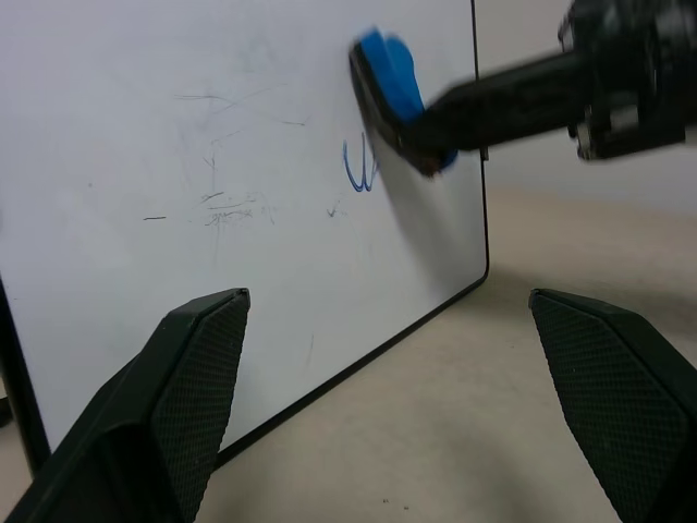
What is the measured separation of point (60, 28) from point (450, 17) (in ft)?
0.703

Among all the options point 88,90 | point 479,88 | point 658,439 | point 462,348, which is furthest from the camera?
point 462,348

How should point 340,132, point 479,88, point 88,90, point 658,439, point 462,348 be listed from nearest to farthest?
point 658,439 < point 88,90 < point 479,88 < point 340,132 < point 462,348

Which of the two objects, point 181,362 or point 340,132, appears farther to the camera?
point 340,132

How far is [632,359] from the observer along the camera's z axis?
0.069 meters

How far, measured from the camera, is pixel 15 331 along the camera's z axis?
100 mm

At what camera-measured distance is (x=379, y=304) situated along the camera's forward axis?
0.708ft

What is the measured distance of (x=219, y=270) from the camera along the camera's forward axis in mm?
143

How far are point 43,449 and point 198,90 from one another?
108 mm

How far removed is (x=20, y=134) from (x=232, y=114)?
61 millimetres

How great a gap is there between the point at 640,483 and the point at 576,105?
0.132 meters

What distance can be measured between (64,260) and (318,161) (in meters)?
0.100

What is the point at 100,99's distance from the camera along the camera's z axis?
112 millimetres

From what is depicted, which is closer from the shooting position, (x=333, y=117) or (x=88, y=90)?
(x=88, y=90)

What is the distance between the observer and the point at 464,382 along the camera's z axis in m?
0.197

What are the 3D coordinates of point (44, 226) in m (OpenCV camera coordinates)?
(-0.074, -0.009, 0.103)

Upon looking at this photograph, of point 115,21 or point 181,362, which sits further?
point 115,21

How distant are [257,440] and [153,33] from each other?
0.139m

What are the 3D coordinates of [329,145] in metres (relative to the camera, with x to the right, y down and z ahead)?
(-0.008, -0.049, 0.180)

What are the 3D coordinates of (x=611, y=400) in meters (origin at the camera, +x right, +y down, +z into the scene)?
(0.046, 0.024, 0.074)

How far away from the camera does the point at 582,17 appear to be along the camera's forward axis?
0.490 ft

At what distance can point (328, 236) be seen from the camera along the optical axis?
184 millimetres

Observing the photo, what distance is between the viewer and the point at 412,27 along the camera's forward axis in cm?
22.1
